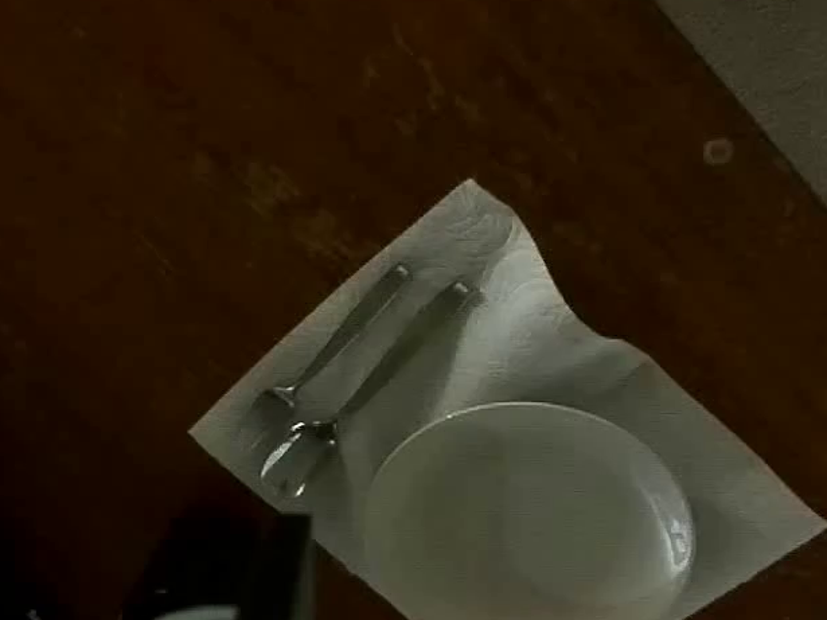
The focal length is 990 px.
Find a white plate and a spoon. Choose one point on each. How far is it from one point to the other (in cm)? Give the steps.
White plate: pixel (526, 514), depth ≈ 66.6 cm
Spoon: pixel (300, 453), depth ≈ 66.6 cm
Gap across the image ≈ 15.8 cm
Depth gap = 66.6 − 66.6 = 0.0 cm
Straight-line distance = √(gap across the image² + depth gap²) = √(15.8² + 0.0²) = 15.8 cm
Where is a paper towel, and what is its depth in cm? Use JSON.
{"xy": [515, 353], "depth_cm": 58.9}
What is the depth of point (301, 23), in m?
0.532
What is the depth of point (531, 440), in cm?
62.9
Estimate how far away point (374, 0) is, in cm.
52.0
